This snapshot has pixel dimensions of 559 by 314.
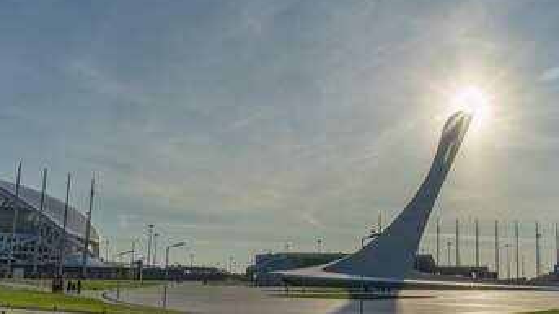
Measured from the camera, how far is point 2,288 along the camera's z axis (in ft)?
186

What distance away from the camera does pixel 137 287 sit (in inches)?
3140

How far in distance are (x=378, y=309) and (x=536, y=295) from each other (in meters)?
36.6

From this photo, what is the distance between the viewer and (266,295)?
5917 cm

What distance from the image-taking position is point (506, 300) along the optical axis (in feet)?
179

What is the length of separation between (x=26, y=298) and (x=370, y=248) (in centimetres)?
4184

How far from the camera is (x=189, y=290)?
238 ft

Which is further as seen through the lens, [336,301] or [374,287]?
[374,287]

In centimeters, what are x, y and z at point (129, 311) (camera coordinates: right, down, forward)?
(-736, 777, 3380)

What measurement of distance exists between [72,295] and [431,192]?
41.0 m

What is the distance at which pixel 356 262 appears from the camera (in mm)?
76822

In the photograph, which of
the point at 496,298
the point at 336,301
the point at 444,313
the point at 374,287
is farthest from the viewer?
the point at 374,287

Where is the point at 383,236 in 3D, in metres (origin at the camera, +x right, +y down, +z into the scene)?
(12.17, 9.36, 74.28)

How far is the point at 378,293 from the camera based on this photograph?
2556 inches

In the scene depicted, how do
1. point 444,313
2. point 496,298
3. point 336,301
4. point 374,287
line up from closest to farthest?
point 444,313, point 336,301, point 496,298, point 374,287

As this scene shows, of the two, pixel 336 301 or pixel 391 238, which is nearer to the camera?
pixel 336 301

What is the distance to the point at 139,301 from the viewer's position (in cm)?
4627

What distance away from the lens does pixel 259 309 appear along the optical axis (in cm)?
3768

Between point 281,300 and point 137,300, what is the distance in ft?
33.8

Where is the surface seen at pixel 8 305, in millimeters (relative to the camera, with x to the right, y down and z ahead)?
(-13473, 7509, 34948)

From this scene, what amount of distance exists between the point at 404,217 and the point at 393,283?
26.9ft

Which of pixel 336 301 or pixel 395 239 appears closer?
pixel 336 301

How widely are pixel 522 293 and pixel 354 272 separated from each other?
19731mm
